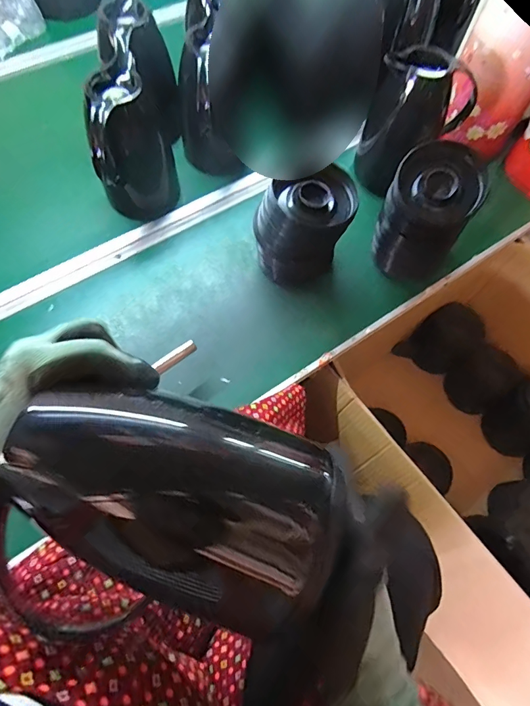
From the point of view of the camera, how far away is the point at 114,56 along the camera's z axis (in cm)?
60.9

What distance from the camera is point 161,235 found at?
2.320 ft

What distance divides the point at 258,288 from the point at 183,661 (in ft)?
1.65

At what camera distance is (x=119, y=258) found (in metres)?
0.69

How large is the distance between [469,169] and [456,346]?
531mm

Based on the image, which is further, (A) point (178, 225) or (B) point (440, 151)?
(A) point (178, 225)

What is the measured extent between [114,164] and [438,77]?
1.687 feet

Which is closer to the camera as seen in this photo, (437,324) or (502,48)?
(502,48)

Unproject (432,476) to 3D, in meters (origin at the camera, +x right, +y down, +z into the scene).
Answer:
(0.368, 0.271, 0.894)

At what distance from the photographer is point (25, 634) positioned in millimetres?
258

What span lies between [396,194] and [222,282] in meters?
0.30

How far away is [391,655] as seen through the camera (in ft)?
0.79

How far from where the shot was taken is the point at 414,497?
0.61m

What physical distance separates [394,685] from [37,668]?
0.680 ft

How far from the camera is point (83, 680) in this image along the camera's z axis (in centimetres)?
24.1

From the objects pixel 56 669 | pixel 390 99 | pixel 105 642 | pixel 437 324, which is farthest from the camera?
pixel 437 324

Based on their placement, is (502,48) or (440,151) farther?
(502,48)

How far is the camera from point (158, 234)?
0.70m

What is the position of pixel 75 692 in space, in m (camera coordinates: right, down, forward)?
(-0.108, 0.195, 0.233)

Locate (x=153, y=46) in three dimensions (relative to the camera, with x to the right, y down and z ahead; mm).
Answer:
(-187, -515, 683)

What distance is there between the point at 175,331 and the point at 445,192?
447 mm

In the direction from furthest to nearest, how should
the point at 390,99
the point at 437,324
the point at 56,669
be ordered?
the point at 437,324 → the point at 390,99 → the point at 56,669

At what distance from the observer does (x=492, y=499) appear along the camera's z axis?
92.4 cm
